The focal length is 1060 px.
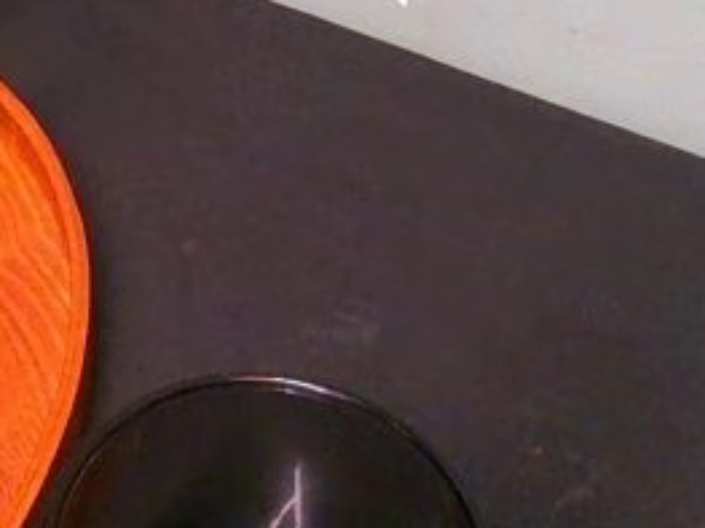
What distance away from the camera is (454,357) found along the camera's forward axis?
27.0cm

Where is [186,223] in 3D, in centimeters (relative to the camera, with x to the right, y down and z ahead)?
(-4.7, -1.1, 29.7)

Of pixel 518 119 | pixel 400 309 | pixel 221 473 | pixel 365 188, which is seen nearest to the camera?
pixel 221 473

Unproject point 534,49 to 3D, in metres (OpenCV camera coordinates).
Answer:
(0.061, -0.073, 0.371)

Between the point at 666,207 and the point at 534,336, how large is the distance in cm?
7.6

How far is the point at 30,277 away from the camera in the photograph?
0.269 meters

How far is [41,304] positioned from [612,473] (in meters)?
0.143

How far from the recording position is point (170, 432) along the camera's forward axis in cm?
18.2

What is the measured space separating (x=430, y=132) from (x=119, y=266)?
0.386ft

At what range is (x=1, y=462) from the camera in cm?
22.5

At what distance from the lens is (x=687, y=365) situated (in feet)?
0.916

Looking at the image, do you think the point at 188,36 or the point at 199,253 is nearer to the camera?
the point at 199,253

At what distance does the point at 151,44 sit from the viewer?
1.224ft

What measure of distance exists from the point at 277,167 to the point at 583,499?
0.137 m

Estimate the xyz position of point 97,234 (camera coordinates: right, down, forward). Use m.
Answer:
(-0.071, -0.008, 0.290)

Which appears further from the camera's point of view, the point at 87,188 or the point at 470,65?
the point at 470,65

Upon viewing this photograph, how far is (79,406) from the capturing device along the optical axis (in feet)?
0.771

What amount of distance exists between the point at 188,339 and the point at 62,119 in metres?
0.108

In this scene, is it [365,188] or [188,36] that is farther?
[188,36]

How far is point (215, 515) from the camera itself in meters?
0.190

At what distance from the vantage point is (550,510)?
23.8 centimetres

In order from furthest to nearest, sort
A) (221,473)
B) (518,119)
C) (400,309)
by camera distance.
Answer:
1. (518,119)
2. (400,309)
3. (221,473)

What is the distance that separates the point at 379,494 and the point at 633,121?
0.219 metres
